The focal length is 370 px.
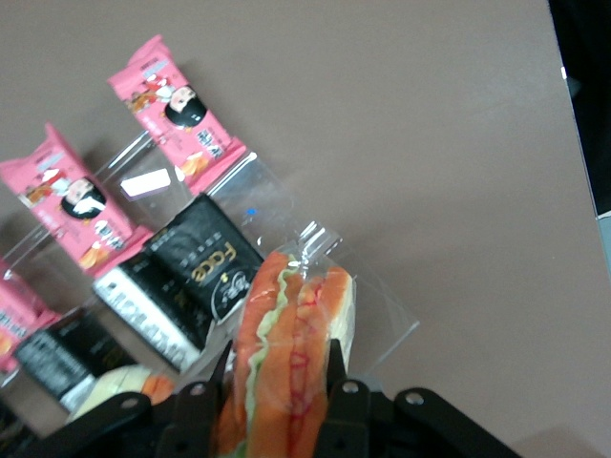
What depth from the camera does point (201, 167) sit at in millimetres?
292

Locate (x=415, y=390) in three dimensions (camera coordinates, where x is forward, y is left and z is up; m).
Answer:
(0.106, -0.031, -0.047)

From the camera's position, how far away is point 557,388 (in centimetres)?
40.7

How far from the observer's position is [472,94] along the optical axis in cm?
37.7

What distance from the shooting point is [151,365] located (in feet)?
0.721

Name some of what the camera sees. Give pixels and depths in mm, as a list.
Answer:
- sandwich [292,316]: 144 mm

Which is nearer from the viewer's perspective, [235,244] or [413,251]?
[235,244]

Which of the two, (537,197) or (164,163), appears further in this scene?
(537,197)

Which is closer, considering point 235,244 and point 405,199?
point 235,244

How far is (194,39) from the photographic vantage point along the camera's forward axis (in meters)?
0.344

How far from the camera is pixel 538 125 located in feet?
1.269

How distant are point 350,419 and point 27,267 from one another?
367 millimetres

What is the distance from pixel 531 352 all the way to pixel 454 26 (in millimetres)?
357

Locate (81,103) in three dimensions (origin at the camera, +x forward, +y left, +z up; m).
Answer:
(0.336, 0.210, 0.116)

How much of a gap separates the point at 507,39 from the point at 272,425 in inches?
16.92

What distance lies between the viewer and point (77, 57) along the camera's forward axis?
13.14 inches

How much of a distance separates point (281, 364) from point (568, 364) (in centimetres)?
42.4

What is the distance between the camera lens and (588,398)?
1.351ft
